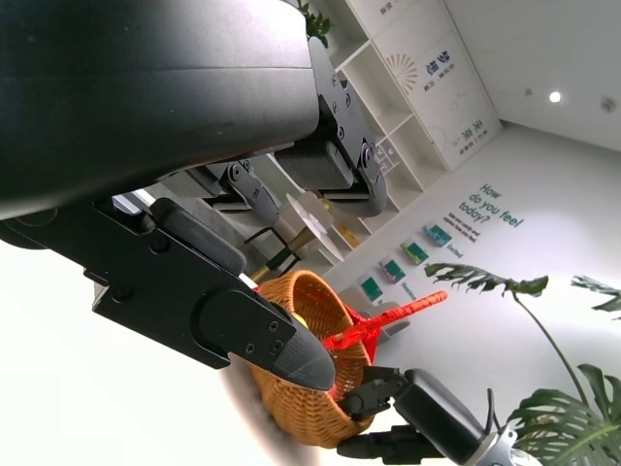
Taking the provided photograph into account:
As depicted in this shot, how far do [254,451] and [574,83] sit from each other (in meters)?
3.516

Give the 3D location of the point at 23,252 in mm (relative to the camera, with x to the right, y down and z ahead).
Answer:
(-231, 16, 301)

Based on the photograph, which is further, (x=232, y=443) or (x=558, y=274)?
(x=558, y=274)

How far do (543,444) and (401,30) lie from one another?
11.119 ft

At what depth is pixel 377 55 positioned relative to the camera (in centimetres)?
358.0

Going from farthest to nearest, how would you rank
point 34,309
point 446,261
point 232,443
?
point 446,261 > point 232,443 > point 34,309

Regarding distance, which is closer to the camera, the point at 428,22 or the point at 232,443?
the point at 232,443

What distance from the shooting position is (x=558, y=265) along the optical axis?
2877 millimetres

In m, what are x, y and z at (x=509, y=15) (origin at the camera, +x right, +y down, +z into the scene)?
(1.503, -1.688, 2.945)

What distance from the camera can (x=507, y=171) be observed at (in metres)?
3.718

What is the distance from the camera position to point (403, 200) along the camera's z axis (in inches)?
175.04

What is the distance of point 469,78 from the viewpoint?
3825mm

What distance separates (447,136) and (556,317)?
215.3cm

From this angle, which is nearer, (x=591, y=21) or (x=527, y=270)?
(x=591, y=21)

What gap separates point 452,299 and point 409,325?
434mm

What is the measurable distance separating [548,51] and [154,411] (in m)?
3.536

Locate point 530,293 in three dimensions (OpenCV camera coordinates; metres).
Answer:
(1.061, 0.300, 1.889)

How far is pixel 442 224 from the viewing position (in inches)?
151.95

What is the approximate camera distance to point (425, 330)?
3.267 meters

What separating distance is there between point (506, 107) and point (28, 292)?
4336 mm

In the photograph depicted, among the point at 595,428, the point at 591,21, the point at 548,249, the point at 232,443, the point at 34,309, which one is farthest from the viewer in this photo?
the point at 548,249

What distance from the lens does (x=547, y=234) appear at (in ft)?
10.083

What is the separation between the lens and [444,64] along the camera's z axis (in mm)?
3720
